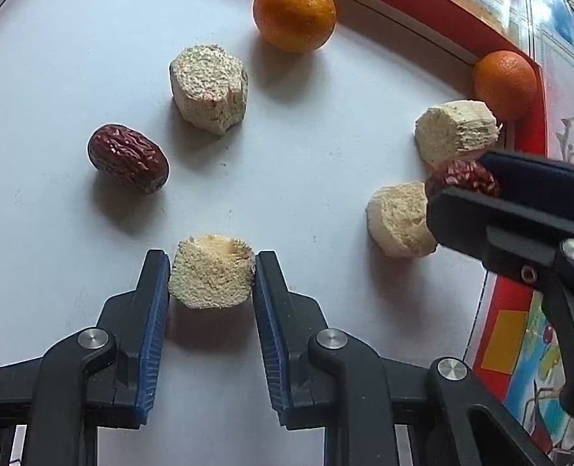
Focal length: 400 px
Measured from the camera, the farther of the spot at (382, 5) and the spot at (220, 216) is the spot at (382, 5).
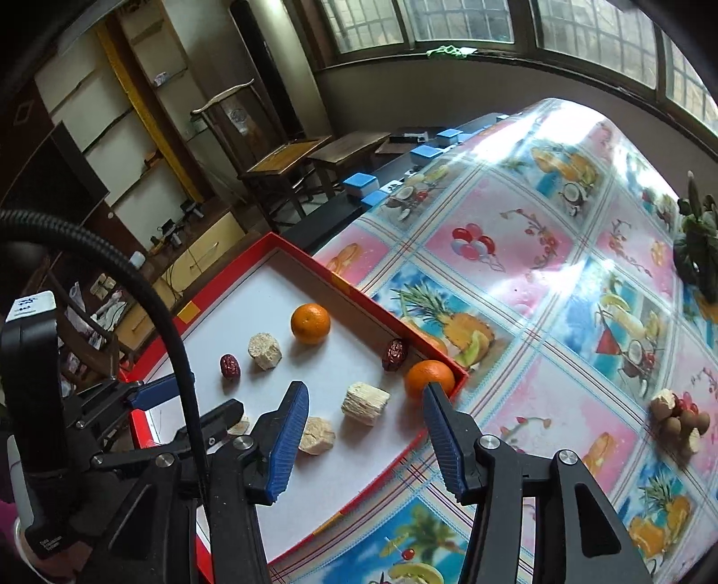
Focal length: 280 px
Measured from the camera, the farther of the spot at (265, 176) and the spot at (171, 410) is the spot at (265, 176).
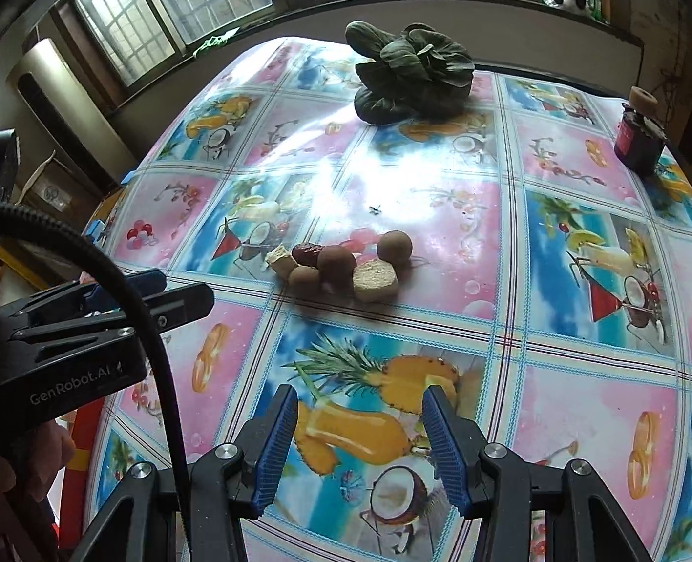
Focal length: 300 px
Measured from the camera, the farther of the spot at (212, 227) and the spot at (451, 381) is the spot at (212, 227).
